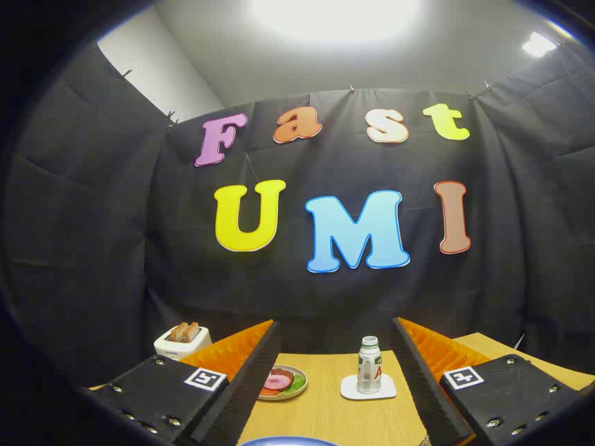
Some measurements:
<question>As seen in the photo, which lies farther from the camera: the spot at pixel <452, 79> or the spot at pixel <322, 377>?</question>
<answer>The spot at pixel <452, 79>.</answer>
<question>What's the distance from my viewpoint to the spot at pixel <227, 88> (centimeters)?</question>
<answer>Approx. 161.7 cm.</answer>
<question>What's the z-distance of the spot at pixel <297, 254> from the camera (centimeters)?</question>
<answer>Approx. 80.7 cm.</answer>
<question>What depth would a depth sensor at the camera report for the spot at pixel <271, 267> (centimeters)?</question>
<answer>Approx. 82.0 cm.</answer>
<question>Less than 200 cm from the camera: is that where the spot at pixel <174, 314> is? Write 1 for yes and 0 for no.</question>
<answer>1</answer>
